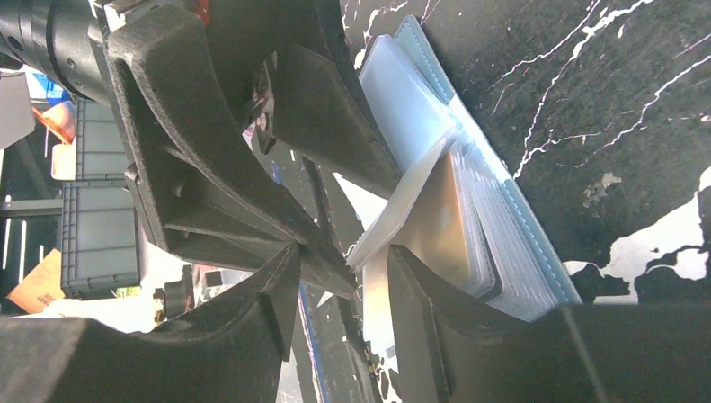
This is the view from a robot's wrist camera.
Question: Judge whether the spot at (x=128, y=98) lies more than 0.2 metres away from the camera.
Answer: no

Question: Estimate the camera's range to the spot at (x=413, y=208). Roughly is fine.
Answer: 0.17 metres

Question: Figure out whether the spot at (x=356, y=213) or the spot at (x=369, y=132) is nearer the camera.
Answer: the spot at (x=369, y=132)

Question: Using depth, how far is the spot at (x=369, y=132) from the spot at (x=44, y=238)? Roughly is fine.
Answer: 2.77 metres

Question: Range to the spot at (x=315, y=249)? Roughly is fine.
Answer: 0.14 metres

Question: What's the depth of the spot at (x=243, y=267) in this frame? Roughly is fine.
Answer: 0.16 metres

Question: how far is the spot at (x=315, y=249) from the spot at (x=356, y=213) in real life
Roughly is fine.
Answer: 0.11 metres

